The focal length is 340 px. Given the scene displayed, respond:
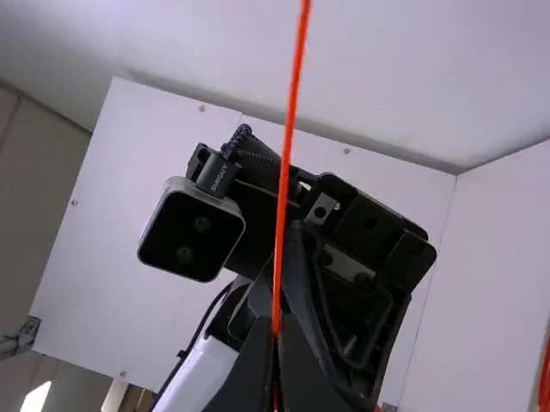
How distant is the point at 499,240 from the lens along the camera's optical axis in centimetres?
63.5

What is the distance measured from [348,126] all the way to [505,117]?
344mm

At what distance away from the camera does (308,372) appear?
63 mm

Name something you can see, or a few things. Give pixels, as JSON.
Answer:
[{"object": "tie", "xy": [296, 86]}]

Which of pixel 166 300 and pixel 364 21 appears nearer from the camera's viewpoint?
pixel 364 21

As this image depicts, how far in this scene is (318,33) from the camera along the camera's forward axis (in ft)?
1.81

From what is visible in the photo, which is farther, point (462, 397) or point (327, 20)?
point (462, 397)

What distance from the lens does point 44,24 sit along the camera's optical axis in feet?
2.79

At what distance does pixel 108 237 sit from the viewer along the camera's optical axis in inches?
34.66

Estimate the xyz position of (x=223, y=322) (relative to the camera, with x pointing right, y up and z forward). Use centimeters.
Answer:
(-4.1, -8.7, 26.2)

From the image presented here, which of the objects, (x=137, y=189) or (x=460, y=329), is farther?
(x=137, y=189)

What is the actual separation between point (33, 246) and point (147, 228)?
2.23 m

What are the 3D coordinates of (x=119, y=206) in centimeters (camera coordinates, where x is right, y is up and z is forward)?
(-41.4, 1.0, 89.0)

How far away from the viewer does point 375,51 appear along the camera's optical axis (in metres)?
0.55

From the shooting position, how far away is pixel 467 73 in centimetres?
53.1

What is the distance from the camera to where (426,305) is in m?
0.84

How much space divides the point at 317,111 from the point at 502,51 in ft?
1.36

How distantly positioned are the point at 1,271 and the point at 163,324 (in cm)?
146.5
